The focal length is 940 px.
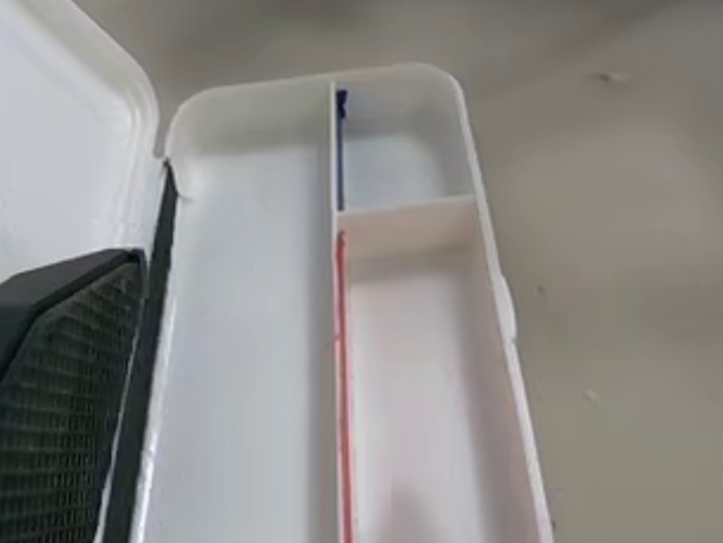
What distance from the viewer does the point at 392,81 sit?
270mm

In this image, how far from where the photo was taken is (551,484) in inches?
7.50

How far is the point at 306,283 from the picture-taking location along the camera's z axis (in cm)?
23.2

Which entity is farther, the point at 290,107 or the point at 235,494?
the point at 290,107

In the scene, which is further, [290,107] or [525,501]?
[290,107]

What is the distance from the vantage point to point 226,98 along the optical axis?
0.268m

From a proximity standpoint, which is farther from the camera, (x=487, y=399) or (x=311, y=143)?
(x=311, y=143)

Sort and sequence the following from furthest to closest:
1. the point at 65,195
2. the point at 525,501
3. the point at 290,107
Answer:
the point at 290,107
the point at 65,195
the point at 525,501

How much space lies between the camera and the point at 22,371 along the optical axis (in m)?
0.073

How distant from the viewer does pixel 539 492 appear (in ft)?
0.582

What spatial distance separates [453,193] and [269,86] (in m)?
0.064

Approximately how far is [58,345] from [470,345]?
145mm

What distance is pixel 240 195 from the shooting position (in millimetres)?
255

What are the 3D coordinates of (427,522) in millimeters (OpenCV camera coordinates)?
(13, 50, 187)

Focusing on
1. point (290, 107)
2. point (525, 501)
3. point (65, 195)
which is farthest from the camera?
point (290, 107)

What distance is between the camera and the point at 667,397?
201 millimetres

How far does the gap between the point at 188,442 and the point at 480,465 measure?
0.062m

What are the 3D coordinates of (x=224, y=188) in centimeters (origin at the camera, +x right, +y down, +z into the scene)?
(-3.8, -2.3, 25.8)

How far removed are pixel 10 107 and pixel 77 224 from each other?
0.032 m

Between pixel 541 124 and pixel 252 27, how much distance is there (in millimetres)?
113

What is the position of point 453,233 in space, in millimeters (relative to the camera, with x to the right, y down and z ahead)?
(23, -10, 232)

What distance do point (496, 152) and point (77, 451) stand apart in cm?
19.5

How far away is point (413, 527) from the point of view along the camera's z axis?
187 mm
